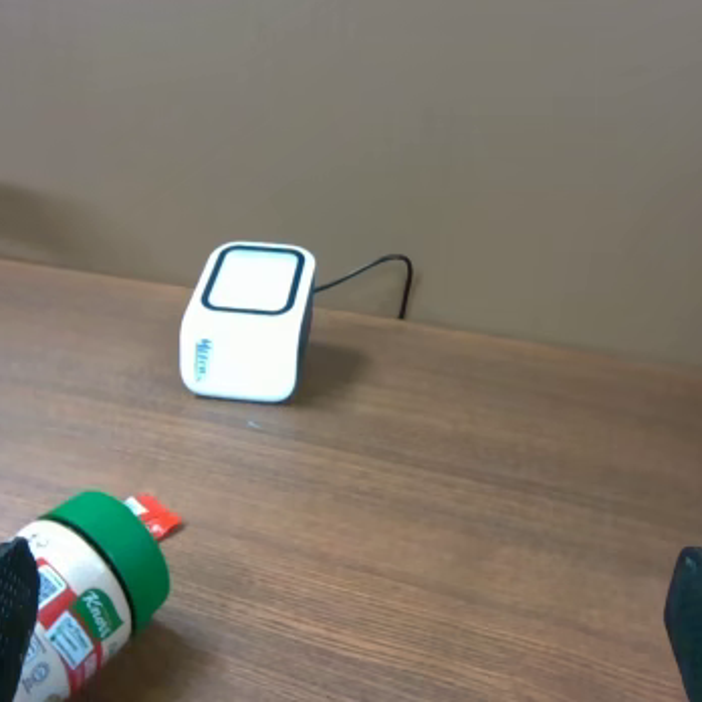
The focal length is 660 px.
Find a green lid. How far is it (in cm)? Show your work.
Location: (91, 511)
Edges: (76, 497), (159, 606)
Size in the image = √((159 − 76)² + (606 − 497)²) = 137 px
Actual size ≈ 5.7 cm
Depth = focal length × actual size ÷ size in the image = 660 × 5.7 ÷ 137 = 27.5 cm
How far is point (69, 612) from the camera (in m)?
0.24
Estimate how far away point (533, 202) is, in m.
0.57
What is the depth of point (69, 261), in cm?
72.6
